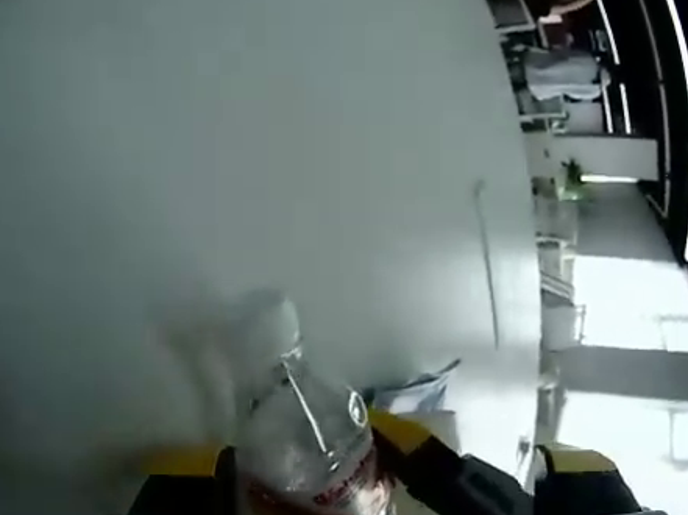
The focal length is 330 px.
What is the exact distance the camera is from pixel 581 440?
184.3 centimetres

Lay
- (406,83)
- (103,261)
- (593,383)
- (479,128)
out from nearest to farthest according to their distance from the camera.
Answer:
1. (103,261)
2. (406,83)
3. (479,128)
4. (593,383)

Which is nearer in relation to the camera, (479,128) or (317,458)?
(317,458)

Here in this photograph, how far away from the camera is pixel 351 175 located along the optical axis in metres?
0.209

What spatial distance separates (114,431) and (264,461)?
62 millimetres

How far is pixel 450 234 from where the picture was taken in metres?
0.337

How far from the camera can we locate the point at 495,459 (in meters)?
0.585

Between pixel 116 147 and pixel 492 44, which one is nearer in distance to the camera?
pixel 116 147

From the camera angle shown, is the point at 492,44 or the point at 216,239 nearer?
the point at 216,239

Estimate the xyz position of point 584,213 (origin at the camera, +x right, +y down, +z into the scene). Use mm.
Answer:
(3690, -857, 4169)

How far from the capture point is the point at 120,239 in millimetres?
102

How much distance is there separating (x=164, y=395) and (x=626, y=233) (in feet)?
18.153

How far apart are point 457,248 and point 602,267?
452.4 centimetres

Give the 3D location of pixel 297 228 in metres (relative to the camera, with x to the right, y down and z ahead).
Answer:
(-0.024, -0.015, 0.172)

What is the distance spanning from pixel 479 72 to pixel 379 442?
602 millimetres

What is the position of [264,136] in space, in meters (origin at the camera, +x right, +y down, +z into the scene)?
(-0.040, -0.061, 0.155)

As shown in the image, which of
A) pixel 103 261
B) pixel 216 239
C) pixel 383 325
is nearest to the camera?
pixel 103 261

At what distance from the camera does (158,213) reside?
0.115 m

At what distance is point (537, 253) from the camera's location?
0.964 metres

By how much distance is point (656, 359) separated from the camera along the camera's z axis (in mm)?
2038

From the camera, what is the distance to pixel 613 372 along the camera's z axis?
2.208 metres

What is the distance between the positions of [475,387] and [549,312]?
207.5 centimetres

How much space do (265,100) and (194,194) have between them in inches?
2.54
